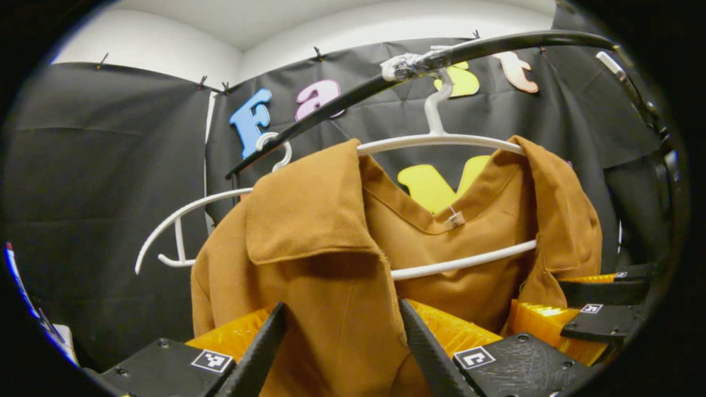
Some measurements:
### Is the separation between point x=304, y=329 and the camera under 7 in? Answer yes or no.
Yes

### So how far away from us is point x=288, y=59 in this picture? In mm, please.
About 1123 mm

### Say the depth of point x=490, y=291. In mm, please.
About 137 mm

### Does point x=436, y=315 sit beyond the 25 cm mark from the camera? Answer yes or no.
No

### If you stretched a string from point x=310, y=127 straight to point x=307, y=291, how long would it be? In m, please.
About 0.203 m

